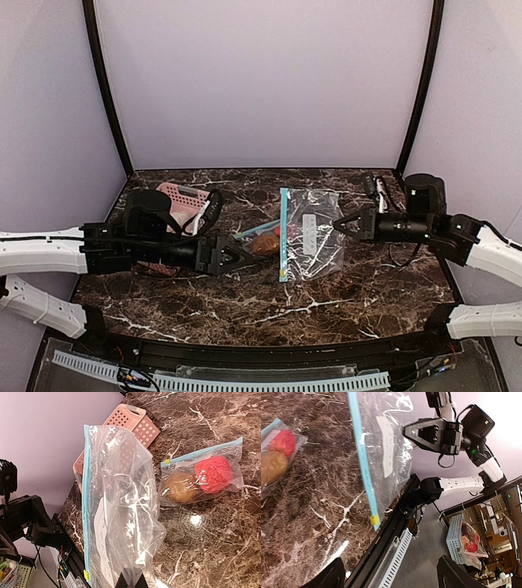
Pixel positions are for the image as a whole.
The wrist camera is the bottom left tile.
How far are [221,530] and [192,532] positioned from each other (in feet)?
0.191

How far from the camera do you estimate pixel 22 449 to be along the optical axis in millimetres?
658

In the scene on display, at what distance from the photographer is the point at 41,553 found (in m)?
0.753

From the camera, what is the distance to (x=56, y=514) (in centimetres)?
80.0

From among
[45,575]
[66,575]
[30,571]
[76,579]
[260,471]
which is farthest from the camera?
[30,571]

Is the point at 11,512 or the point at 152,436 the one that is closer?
the point at 11,512

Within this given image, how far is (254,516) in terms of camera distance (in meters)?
0.242

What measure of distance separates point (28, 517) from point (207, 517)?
1.090 ft

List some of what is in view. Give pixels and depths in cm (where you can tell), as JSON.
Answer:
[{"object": "brown bun", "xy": [180, 487], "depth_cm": 30.2}, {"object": "bag", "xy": [120, 515]}]

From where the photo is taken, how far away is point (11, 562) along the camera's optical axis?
2.330ft

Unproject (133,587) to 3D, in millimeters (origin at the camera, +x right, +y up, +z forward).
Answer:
(1, -46, 76)

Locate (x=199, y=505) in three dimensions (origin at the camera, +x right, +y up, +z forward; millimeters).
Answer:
(134, -31, 326)

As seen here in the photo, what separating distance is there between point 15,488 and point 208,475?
32.2 centimetres

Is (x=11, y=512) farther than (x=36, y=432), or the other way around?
(x=36, y=432)

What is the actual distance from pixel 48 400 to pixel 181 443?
2.031 ft

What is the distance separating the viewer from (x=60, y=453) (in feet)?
2.512

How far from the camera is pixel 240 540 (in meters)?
0.245

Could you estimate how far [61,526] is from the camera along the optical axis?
27.61 inches
